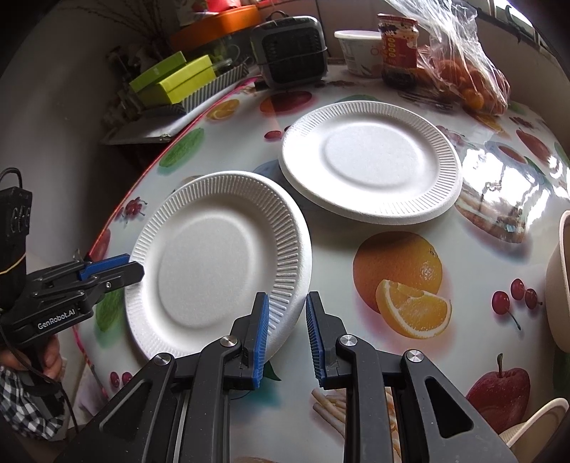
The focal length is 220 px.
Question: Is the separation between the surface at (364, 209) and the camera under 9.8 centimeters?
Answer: No

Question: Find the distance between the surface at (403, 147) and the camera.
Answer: 18.0 centimeters

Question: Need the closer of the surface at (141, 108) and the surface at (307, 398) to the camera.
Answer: The surface at (307, 398)

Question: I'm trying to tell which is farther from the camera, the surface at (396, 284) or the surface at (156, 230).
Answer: The surface at (156, 230)

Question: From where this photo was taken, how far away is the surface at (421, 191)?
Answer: 15.0 centimeters

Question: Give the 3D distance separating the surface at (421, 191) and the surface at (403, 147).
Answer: 6.1 centimeters

